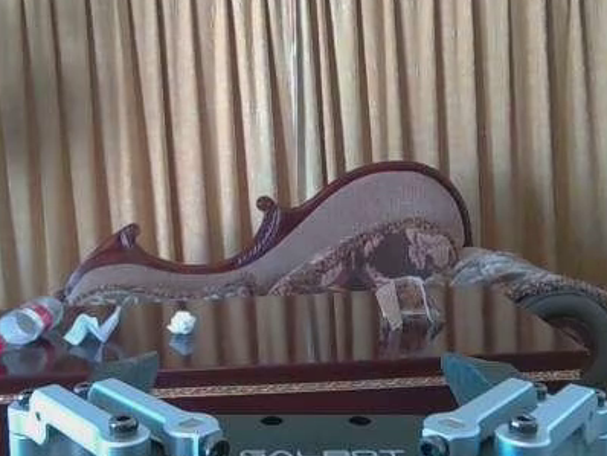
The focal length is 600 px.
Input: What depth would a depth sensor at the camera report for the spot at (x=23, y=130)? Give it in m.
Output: 2.91 meters
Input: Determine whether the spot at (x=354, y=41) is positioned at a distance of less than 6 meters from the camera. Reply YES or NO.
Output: YES
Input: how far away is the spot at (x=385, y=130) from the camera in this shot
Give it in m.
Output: 2.97 meters
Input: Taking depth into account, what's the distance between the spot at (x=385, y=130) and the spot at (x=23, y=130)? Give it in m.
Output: 1.80 meters
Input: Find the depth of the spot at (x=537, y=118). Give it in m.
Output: 2.95 meters
